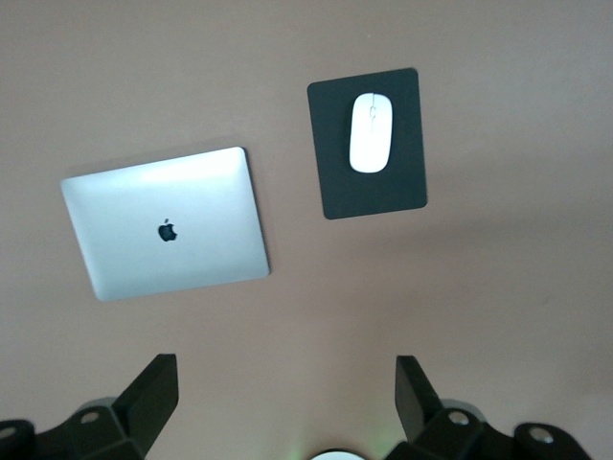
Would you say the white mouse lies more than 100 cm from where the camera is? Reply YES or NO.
NO
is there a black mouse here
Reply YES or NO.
NO
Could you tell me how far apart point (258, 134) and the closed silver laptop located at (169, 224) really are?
20.4 cm or so.
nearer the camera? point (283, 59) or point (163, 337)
Pretty sure it's point (283, 59).
